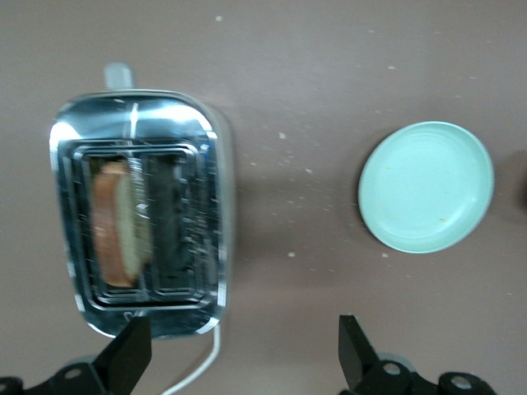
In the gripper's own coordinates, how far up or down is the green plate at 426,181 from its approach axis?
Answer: 6.4cm up
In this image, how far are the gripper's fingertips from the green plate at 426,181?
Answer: 41.8cm
